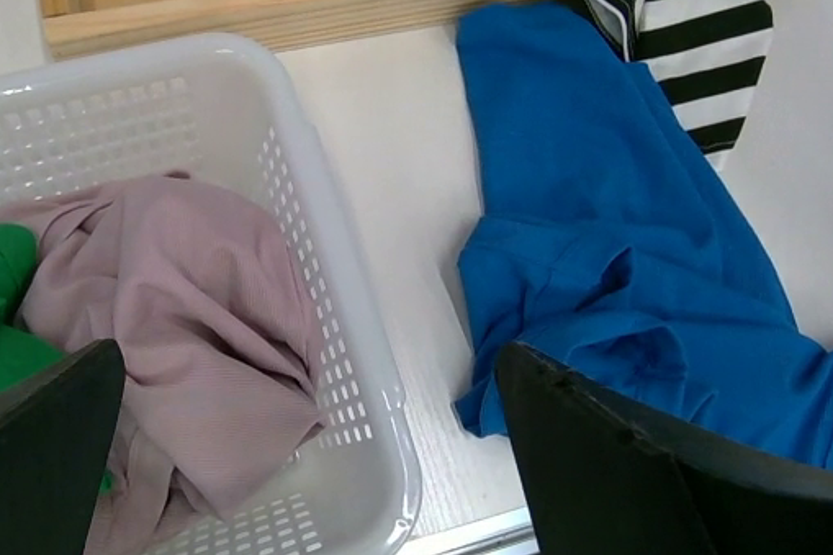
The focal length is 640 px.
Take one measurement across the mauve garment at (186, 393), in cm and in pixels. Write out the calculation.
True span ≈ 16.8 cm
Opposite edges: (132, 180), (217, 515)
Span in the image = √((217 - 132)² + (515 - 180)²) = 346 px
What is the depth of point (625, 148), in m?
0.414
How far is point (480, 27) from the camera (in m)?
0.430
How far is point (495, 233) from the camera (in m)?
0.386
